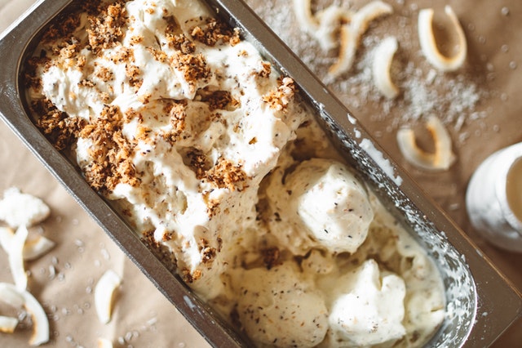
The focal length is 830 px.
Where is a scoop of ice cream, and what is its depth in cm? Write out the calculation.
Position in the image: (329, 204)
Endpoints: (301, 163), (359, 245)
Size in pixels = sqrt((359 - 301)**2 + (245 - 163)**2) = 100 px
Physical size ~ 4.8 cm
Distance from the camera = focal length * physical size / size in pixels = 830 * 4.8 / 100 = 39.8 cm
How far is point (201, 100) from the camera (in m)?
0.392
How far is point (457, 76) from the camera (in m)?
0.487
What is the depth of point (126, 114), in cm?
37.8
